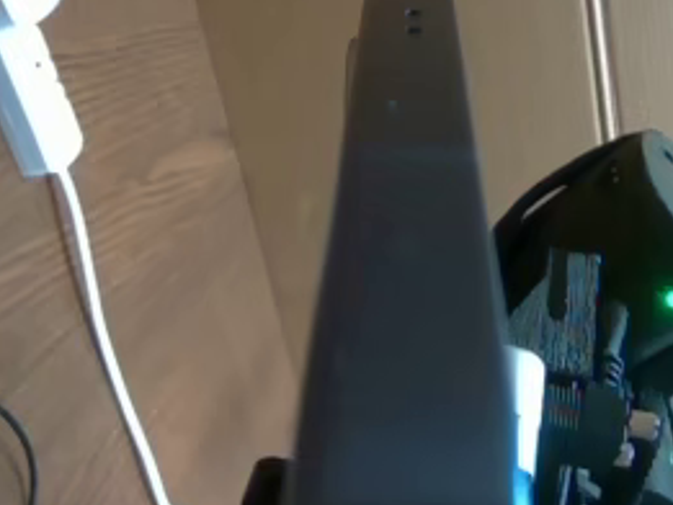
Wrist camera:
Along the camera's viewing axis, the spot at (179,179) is 852 mm out.
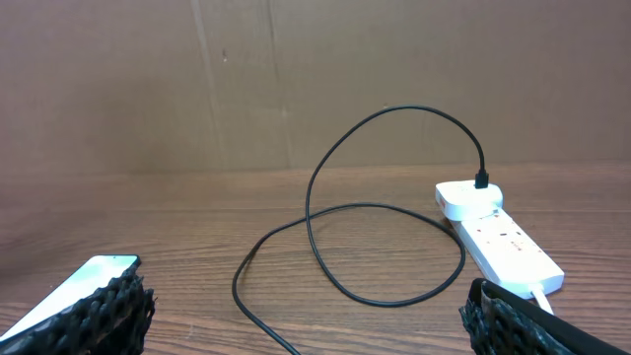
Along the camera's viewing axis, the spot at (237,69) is 594 mm out.
